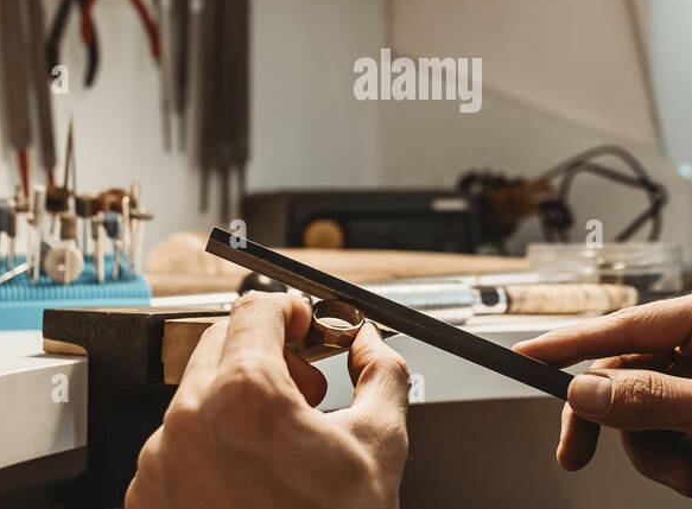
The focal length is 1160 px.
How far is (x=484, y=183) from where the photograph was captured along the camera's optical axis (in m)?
1.96

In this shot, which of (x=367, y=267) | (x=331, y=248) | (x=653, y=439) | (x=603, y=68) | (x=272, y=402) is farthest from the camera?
(x=603, y=68)

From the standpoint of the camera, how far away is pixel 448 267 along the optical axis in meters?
1.42

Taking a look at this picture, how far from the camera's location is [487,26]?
2139 millimetres

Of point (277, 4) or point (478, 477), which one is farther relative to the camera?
point (277, 4)

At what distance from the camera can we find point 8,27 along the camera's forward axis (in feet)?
5.10

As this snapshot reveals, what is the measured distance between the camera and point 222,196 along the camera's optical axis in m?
1.89

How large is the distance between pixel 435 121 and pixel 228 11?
0.51m

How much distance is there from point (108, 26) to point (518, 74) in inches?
30.9

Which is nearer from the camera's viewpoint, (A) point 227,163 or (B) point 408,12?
(A) point 227,163

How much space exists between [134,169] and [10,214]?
0.68 metres

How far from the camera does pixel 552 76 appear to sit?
2.09 meters

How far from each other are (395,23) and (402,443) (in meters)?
1.75

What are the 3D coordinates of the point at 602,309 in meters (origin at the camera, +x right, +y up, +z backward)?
(0.24, -0.05, -1.11)

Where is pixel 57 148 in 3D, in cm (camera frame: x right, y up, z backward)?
(-40, 15, -166)

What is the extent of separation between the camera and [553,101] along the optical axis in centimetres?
208

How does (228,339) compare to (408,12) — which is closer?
(228,339)

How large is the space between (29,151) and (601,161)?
97cm

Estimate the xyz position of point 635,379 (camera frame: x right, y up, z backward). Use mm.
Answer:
(162, -69, -652)

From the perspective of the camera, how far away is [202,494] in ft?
1.80

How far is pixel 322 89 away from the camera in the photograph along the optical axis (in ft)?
6.86

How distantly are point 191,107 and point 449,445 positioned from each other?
0.72m

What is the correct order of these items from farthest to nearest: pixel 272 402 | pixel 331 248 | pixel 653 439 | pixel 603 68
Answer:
pixel 603 68, pixel 331 248, pixel 653 439, pixel 272 402
